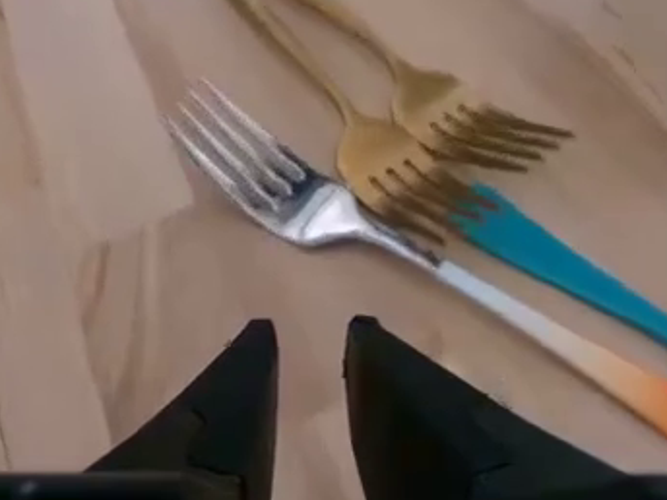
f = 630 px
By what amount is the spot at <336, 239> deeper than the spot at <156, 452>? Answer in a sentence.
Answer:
It's 127mm deeper.
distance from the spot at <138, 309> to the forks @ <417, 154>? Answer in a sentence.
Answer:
I get 98mm.
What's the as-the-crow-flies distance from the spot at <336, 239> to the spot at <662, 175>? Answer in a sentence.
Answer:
I'd say 97mm.
